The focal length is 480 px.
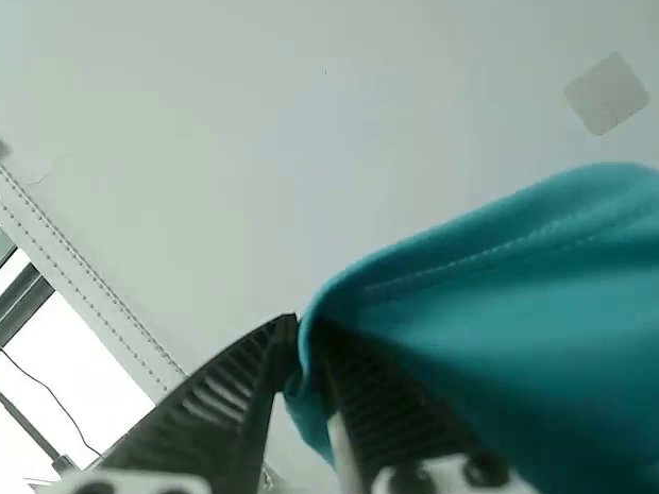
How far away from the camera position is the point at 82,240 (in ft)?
1.79

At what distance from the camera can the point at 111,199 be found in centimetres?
53.3

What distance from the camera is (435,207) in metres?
0.48

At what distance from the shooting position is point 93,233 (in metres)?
0.54

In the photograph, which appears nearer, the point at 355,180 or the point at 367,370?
the point at 367,370

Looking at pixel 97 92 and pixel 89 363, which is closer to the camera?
pixel 97 92

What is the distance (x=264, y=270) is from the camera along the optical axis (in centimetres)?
52.0

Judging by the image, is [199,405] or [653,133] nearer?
[199,405]

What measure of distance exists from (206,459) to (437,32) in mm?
462

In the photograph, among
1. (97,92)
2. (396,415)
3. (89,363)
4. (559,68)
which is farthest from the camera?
(89,363)

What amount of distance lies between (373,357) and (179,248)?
45.4 centimetres

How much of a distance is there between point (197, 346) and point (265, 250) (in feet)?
0.47

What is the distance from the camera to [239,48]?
19.01 inches

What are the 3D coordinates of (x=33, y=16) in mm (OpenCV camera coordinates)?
(-317, -247, 509)

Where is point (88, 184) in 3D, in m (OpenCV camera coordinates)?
(-0.268, -0.070, 0.534)

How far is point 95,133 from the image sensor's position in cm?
52.3

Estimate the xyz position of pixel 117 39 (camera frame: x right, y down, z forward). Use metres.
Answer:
(-0.221, -0.217, 0.500)

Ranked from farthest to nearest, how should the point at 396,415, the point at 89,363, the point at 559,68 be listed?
the point at 89,363, the point at 559,68, the point at 396,415

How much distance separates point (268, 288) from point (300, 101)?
200 millimetres

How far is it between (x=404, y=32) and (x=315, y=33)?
8.6 centimetres

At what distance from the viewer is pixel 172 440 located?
0.279ft

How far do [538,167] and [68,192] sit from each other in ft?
1.64

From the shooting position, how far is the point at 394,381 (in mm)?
103
